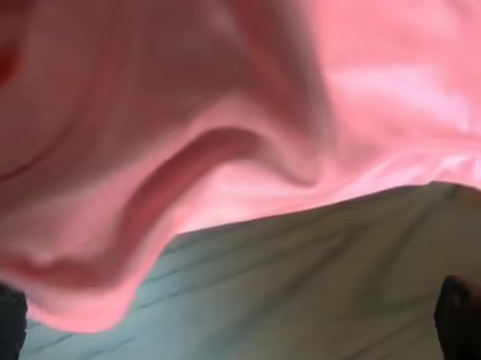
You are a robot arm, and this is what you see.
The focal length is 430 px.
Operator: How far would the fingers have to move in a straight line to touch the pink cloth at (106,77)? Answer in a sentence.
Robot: The separation between the fingertips and the pink cloth at (106,77) measures 5.8 cm.
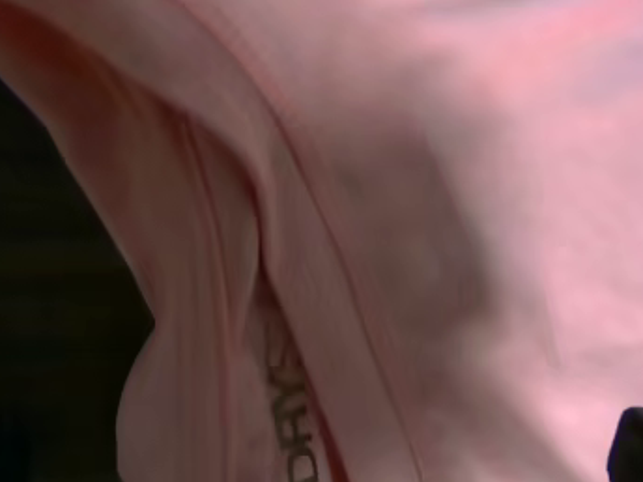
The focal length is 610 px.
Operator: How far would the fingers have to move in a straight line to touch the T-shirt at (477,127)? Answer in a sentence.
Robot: The separation between the fingertips and the T-shirt at (477,127) measures 7.6 cm.
